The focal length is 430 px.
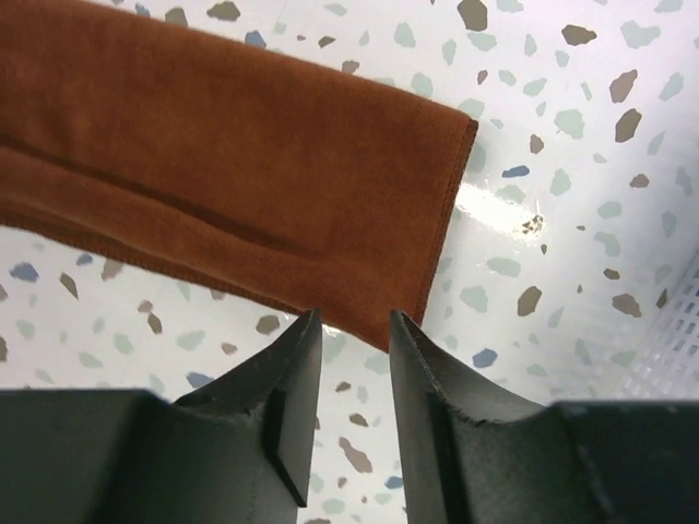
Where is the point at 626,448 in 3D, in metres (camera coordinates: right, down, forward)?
(0.020, 0.013, 0.031)

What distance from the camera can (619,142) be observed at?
0.835ft

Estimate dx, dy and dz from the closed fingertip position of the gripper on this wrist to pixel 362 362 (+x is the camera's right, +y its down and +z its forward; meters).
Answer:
(0.004, 0.043, 0.130)

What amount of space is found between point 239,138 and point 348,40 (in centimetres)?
8.7

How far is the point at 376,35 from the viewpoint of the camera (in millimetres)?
252

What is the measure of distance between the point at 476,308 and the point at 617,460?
248 millimetres

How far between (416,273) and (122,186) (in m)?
0.182

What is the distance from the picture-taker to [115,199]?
23.8 centimetres

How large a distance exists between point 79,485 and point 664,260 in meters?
0.314

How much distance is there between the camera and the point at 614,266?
10.42 inches

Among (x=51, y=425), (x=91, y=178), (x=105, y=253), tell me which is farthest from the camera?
(x=105, y=253)

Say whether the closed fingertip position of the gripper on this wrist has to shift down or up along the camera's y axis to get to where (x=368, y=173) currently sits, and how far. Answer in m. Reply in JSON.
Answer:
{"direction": "up", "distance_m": 0.073}

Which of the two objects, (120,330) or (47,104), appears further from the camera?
(120,330)

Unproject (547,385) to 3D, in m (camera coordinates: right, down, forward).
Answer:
(0.123, 0.076, 0.277)

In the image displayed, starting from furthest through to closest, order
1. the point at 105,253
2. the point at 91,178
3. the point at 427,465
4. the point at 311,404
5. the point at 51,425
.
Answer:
the point at 105,253, the point at 91,178, the point at 311,404, the point at 427,465, the point at 51,425

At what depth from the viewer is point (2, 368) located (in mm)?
289

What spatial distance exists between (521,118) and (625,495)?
261 mm

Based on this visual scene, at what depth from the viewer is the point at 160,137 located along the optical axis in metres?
0.250

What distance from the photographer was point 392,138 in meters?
0.239

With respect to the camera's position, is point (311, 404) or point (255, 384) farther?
point (311, 404)

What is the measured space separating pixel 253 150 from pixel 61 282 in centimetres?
15.8

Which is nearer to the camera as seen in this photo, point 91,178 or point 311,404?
point 311,404

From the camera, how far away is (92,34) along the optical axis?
0.793 ft

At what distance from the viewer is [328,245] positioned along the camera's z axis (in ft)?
0.827

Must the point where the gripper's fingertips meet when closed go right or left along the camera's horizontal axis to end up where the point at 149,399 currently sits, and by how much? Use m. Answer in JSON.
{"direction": "left", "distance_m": 0.016}

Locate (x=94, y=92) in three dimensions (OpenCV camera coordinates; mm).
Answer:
(-154, -103, 247)

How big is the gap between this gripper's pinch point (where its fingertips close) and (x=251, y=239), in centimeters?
12.5
